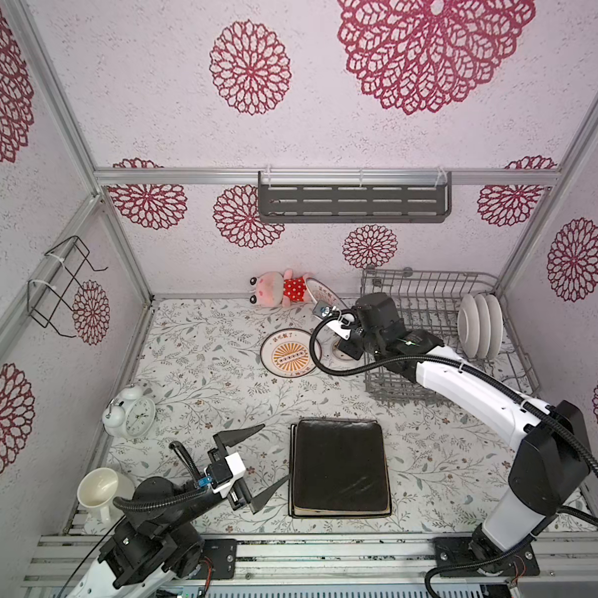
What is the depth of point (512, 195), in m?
1.01
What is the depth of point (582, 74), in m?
0.79
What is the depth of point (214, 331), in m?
1.14
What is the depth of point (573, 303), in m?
0.95
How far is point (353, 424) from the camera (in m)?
0.89
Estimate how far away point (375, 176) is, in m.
0.94
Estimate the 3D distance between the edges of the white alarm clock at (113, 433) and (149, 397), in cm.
11.0
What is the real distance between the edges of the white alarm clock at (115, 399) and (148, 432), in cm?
12.1
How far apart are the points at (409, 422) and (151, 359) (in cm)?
74.3
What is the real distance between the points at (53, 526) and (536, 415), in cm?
98.6
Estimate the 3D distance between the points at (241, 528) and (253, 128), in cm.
90.2
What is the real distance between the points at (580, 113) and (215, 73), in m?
0.83
